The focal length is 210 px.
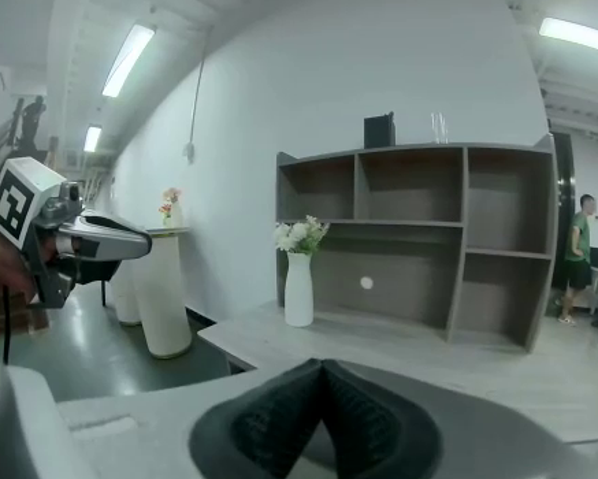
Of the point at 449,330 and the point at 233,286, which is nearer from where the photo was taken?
the point at 449,330

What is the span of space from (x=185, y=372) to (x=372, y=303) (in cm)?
103.3

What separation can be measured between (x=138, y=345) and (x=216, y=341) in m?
1.114

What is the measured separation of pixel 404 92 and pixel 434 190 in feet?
1.297

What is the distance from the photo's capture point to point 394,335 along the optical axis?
0.544 meters

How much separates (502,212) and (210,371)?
57.21 inches

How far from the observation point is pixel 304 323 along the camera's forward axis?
640 millimetres

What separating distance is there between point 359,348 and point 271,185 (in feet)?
2.657

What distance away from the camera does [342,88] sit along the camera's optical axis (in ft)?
2.503

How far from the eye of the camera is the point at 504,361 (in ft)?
1.058

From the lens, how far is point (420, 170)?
23.85 inches

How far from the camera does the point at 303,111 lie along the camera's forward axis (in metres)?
0.881

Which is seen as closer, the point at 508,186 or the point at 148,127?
the point at 508,186

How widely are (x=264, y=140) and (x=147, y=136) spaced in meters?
2.092

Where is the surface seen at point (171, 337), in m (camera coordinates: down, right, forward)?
(0.566, -0.774, 1.070)

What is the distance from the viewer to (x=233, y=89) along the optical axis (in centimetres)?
117.2

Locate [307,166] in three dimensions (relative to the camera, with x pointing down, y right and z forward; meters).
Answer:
(-0.277, 0.028, 0.764)

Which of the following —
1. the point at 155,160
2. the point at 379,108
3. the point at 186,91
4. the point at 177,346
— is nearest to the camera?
the point at 379,108

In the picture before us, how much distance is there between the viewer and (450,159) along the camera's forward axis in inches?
20.15

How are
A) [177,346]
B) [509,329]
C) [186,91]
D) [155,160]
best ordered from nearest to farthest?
[509,329]
[177,346]
[186,91]
[155,160]

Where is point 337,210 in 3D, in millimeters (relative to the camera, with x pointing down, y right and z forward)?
(-114, 145, 775)

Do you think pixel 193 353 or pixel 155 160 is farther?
pixel 155 160

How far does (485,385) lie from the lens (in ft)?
0.902
